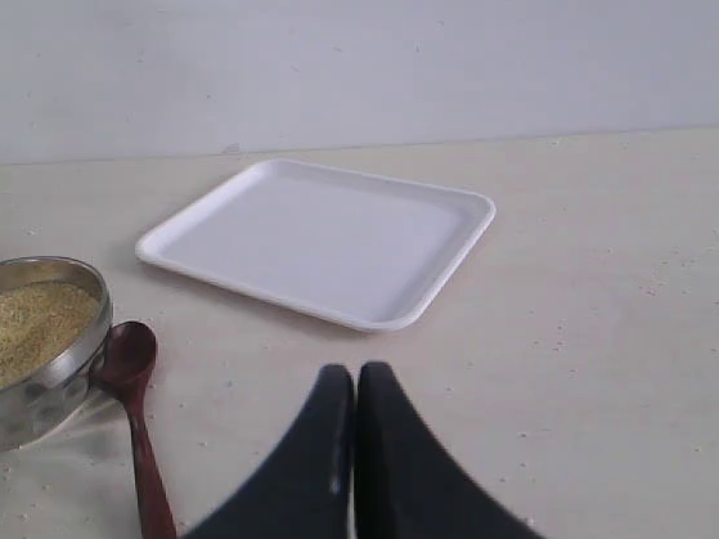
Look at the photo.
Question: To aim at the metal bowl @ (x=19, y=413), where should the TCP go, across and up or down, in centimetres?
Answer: Left: 17.4 cm, then down: 13.0 cm

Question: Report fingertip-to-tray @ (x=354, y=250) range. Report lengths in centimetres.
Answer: 39.1 cm

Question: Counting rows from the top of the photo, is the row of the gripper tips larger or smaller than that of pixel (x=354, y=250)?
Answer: Larger

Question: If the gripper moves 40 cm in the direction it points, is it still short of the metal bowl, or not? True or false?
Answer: False

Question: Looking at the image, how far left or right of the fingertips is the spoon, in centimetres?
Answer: Left: 14.1 cm

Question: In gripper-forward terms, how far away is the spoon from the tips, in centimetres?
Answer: 23.7 cm

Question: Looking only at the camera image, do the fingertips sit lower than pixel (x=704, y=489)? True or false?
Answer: False

